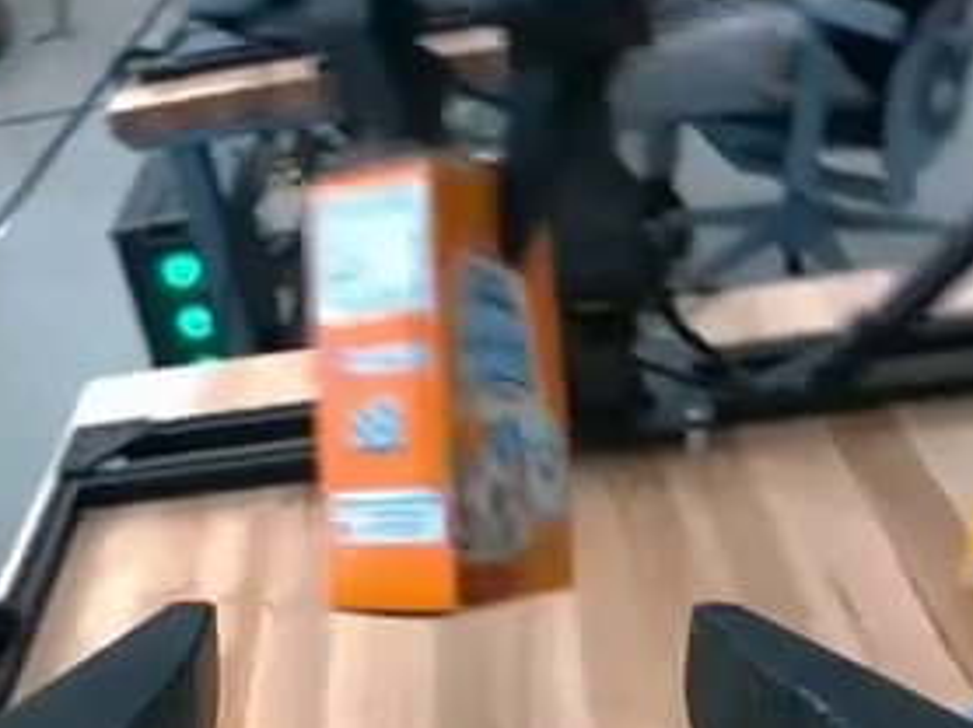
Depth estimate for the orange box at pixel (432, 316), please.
About 29.6 centimeters.
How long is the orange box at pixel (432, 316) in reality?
About 11.8 centimeters.
